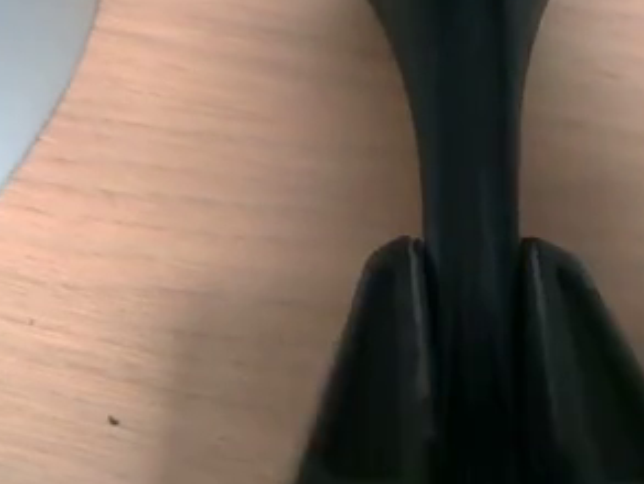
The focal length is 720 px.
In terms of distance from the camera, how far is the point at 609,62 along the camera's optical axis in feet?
0.531

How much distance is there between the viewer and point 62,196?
16.0 cm

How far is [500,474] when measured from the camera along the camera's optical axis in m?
0.109

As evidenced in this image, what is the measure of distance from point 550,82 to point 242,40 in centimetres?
7.2

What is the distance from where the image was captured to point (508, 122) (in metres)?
0.133

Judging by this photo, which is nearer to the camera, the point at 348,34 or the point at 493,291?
the point at 493,291

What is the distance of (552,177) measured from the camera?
15.0 cm

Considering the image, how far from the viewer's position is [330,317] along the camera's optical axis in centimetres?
14.3

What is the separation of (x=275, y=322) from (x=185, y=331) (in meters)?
0.018

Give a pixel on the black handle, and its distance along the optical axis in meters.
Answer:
(456,38), 0.135 meters

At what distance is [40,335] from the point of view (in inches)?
5.86

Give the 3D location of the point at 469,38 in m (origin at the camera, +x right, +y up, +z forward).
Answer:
(0.028, 0.038, 0.135)

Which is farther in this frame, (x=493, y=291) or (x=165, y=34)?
(x=165, y=34)

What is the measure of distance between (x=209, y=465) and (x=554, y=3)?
0.427 ft

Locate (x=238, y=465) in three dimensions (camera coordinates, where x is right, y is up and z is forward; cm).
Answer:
(-1.5, -4.1, 13.3)

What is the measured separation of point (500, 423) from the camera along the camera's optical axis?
0.111 m
